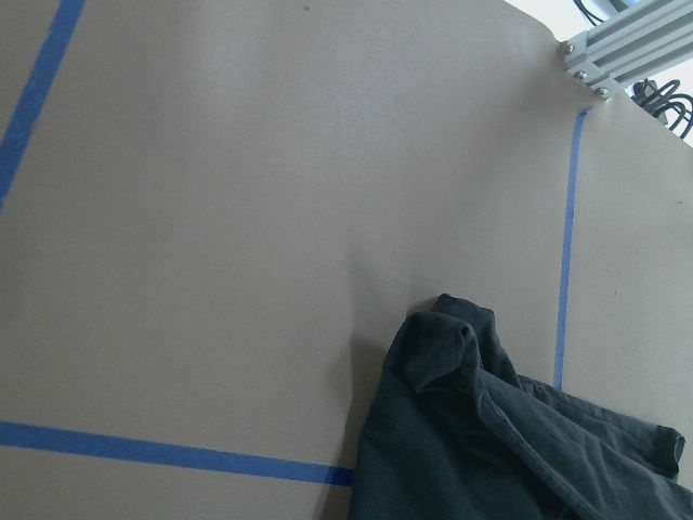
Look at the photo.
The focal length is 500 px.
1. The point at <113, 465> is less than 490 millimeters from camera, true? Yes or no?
yes
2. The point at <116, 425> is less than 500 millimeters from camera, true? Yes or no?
yes
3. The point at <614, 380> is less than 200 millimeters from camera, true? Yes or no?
no
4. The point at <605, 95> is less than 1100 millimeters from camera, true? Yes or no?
yes
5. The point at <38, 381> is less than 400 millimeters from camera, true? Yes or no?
yes
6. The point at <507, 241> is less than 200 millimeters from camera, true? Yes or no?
no
